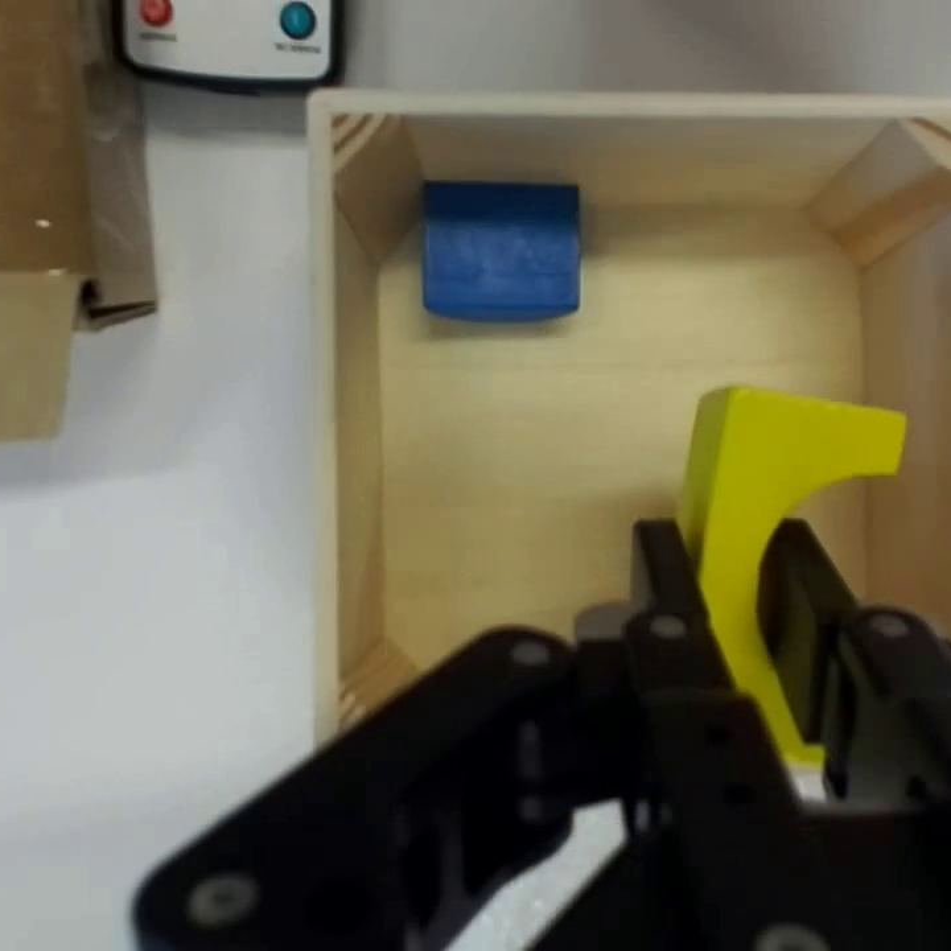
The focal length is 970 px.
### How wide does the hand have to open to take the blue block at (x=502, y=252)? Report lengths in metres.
0.036 m, roughly.

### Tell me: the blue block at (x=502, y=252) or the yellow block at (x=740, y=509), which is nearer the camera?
The yellow block is closer.

